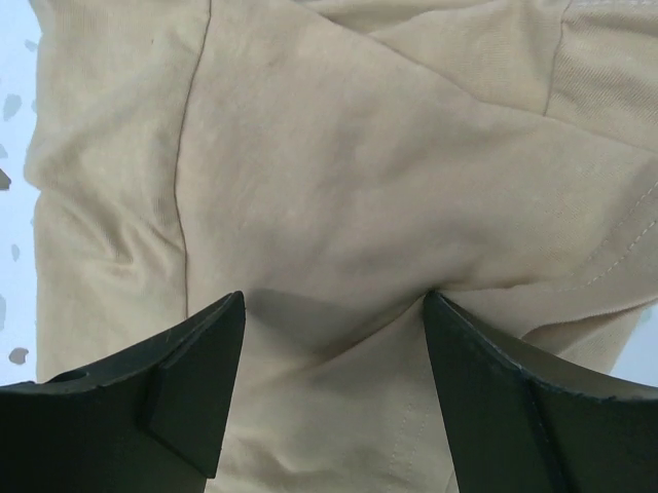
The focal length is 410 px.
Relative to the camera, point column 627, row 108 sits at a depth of 0.12 m.
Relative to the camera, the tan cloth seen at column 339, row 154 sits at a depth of 0.14 m.
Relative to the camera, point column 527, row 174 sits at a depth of 0.13 m.
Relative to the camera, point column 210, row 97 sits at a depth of 0.16 m.
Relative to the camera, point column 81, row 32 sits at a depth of 0.17 m.
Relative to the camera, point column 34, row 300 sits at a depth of 0.20 m.
